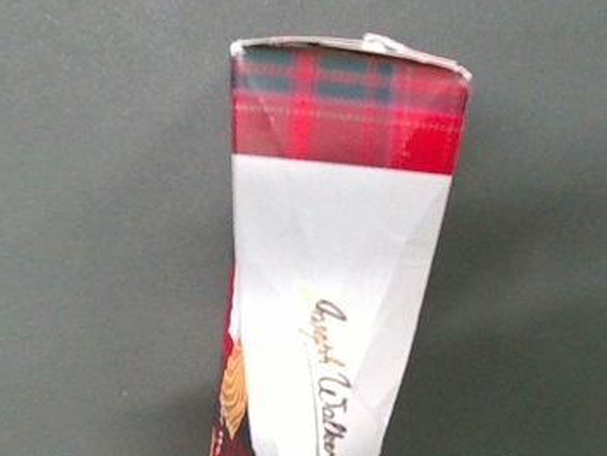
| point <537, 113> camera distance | 215 millimeters |
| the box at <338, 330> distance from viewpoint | 116 millimeters |
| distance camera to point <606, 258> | 226 millimeters |
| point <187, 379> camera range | 237 millimeters |
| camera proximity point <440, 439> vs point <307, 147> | Point <307, 147> |
